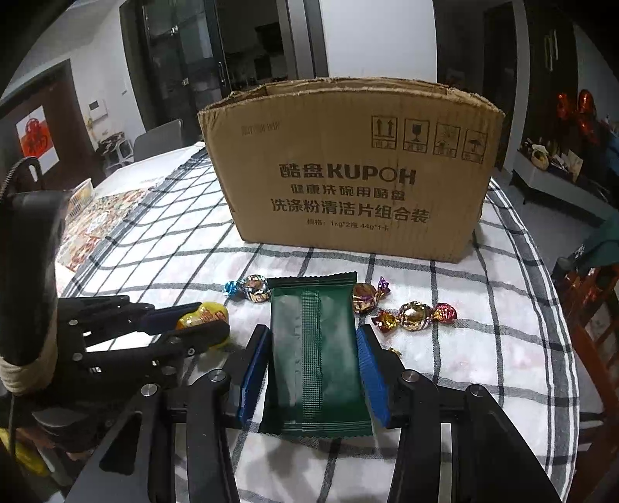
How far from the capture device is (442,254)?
202 millimetres

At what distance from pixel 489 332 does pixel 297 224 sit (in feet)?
0.651

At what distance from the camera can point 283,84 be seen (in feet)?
0.764

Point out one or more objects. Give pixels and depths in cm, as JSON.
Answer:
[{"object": "cardboard box", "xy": [348, 174], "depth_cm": 16.7}, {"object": "dark green wafer pack", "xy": [314, 348], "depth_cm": 11.4}]

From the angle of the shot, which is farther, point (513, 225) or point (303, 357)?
point (513, 225)

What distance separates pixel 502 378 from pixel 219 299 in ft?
0.838

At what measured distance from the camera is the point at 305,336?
0.118 m

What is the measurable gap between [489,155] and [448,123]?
0.127 ft

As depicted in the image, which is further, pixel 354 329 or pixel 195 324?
pixel 195 324

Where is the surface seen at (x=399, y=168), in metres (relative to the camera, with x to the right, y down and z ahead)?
(0.061, -0.069, 0.151)

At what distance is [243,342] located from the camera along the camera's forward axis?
178 mm

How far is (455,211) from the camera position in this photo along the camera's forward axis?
0.163 m

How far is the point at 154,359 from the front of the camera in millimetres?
93

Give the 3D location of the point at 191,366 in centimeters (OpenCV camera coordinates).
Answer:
(-10.0, 8.2, 16.5)

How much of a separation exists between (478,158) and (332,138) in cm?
10.5

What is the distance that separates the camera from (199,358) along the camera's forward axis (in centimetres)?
17.0

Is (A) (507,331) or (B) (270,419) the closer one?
(B) (270,419)

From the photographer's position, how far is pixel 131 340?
184 mm
